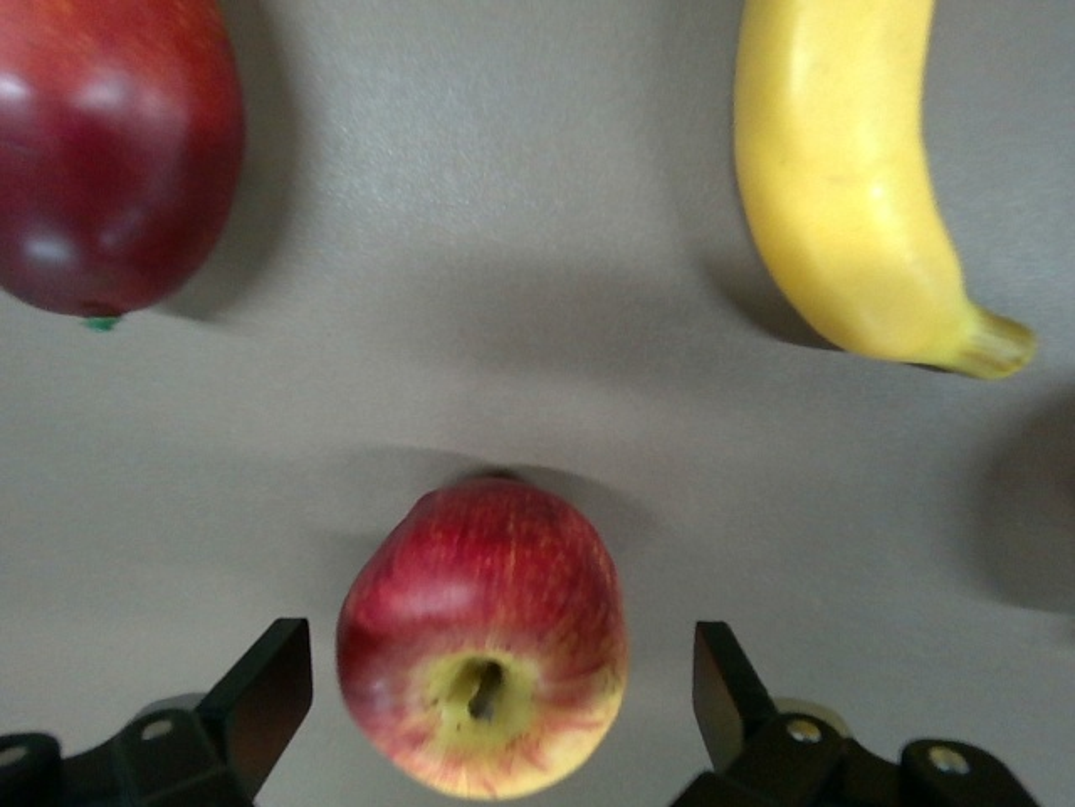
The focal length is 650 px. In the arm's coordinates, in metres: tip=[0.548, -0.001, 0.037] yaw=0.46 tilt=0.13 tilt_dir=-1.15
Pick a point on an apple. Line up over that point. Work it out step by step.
Apple: at (484, 658)
Spot straight below the gripper: (502, 657)
Error right in the image ≈ -0.002 m
Error up in the image ≈ 0.009 m
Image right, in the arm's axes = (cos(yaw), sin(yaw)) = (cos(0.46), sin(0.46)) = (0.896, 0.444)
Image up, in the arm's axes = (-sin(yaw), cos(yaw)) = (-0.444, 0.896)
Move = error right × image right + error up × image up = -0.002 × (0.896, 0.444) + 0.009 × (-0.444, 0.896) = (-0.006, 0.007) m
Target = tip + move = (0.548, -0.001) + (-0.006, 0.007) = (0.542, 0.006) m
Length of the move = √((-0.006)² + 0.007²) = 0.009 m
Lined up before the move (within 0.02 m)? 0.009 < 0.02, so yes
